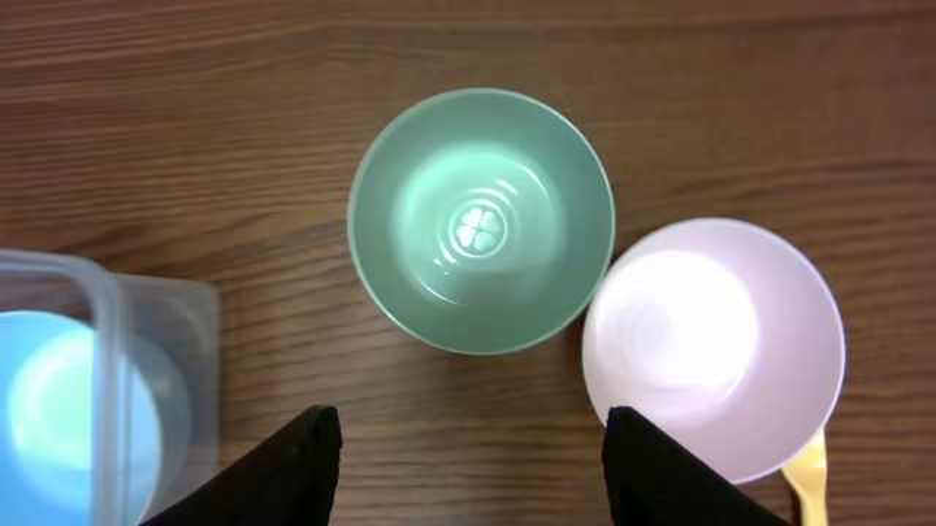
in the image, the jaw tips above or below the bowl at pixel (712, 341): below
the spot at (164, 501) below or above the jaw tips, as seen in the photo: below
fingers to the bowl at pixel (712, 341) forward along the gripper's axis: 14.3 centimeters
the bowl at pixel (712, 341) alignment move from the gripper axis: 13.4 centimeters right; 7.4 centimeters down
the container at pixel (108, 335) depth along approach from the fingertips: 6.1 centimeters
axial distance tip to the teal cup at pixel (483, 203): 17.6 centimeters
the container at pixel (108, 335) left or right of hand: left
